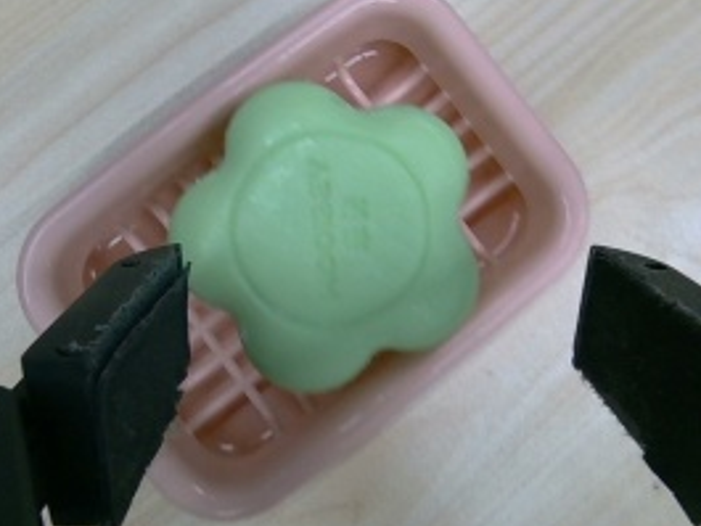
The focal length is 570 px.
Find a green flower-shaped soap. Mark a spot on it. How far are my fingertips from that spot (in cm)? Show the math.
Where the fingertips would meet: at (385, 278), depth: about 11.2 cm
Green flower-shaped soap: at (316, 228), depth: about 11.3 cm
Ahead = object depth - fingertip depth = 11.3 - 11.2 = 0.1 cm
Right of the fingertips: about -1.4 cm
Down from the fingertips: about -1.0 cm
Straight-line distance = sqrt(ahead^2 + right^2 + down^2) = sqrt(0.1^2 + (-1.4)^2 + (-1.0)^2) = 1.7 cm
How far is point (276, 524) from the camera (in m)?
0.16
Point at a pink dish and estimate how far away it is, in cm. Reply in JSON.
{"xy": [384, 46], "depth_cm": 15.1}
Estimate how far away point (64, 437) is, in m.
0.07
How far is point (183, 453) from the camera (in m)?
0.13
